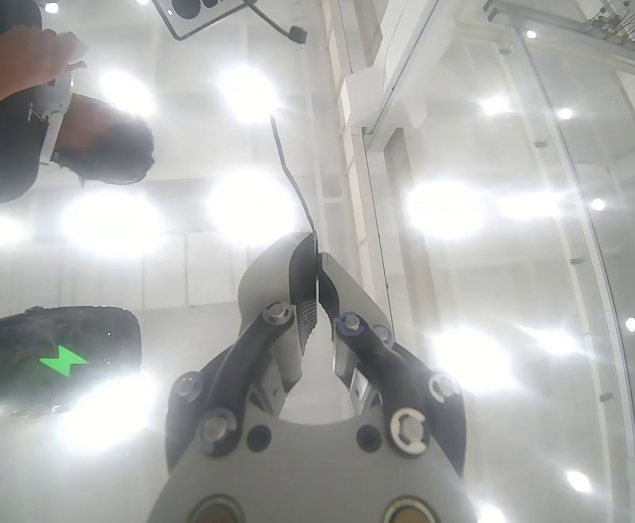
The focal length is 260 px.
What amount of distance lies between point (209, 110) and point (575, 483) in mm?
8036

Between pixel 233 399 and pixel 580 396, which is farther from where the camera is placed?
pixel 580 396

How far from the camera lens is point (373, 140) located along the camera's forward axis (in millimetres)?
5495

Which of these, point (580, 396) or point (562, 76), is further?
point (562, 76)

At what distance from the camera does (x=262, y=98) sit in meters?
5.245

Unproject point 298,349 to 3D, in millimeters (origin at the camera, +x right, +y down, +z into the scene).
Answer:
(-7, 33, 96)

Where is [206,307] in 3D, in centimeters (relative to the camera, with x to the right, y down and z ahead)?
(-170.0, 69.8, 397.1)

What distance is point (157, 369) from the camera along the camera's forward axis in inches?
140.04

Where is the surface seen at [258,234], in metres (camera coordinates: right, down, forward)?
(-1.074, -0.482, 4.712)

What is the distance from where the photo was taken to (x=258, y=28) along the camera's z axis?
210.48 inches

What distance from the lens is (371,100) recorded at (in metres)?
4.936

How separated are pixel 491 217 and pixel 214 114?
526.3 centimetres

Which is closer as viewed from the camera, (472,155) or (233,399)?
(233,399)

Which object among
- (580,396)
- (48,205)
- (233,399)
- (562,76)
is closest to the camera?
(233,399)

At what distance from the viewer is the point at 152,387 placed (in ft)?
11.459

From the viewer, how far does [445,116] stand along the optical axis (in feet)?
14.775

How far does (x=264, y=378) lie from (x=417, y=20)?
5057mm

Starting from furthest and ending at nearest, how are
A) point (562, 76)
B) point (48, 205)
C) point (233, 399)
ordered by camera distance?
1. point (48, 205)
2. point (562, 76)
3. point (233, 399)

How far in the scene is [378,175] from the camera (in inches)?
214.63

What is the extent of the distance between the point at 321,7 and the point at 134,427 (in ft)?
28.504

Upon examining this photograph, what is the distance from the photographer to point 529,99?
3480 mm

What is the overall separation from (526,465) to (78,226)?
24.436ft

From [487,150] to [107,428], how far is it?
22.369 ft
